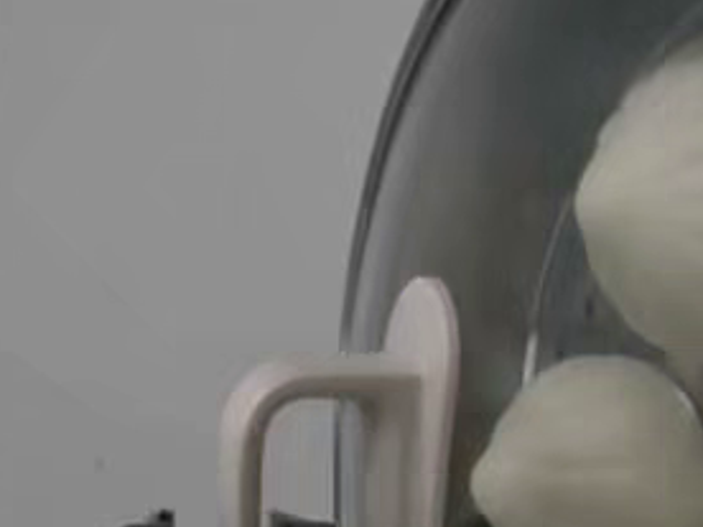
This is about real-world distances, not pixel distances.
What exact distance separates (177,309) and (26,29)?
0.19 metres

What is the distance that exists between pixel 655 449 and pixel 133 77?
378 millimetres

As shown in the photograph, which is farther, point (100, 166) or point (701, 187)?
point (100, 166)

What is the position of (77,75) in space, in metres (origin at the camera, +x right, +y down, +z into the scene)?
(-0.166, -0.115, 0.497)

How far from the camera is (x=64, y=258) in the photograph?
502mm

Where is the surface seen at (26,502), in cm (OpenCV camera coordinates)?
(-20.7, 15.3, 49.9)

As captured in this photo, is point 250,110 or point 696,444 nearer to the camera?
point 696,444

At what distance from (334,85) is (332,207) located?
0.245 ft

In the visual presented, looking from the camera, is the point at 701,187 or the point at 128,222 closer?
the point at 701,187

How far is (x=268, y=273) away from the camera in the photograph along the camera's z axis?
0.53 metres

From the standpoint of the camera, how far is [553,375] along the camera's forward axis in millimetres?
262

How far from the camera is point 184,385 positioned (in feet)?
1.71

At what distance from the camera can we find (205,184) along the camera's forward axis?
521mm

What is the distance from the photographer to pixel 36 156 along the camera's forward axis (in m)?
0.49

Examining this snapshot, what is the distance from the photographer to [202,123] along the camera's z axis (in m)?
0.52

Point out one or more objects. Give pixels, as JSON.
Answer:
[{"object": "cover", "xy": [431, 143]}, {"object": "cream handle", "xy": [345, 462]}]

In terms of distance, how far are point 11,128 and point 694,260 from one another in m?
0.41

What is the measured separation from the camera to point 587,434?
24.4cm
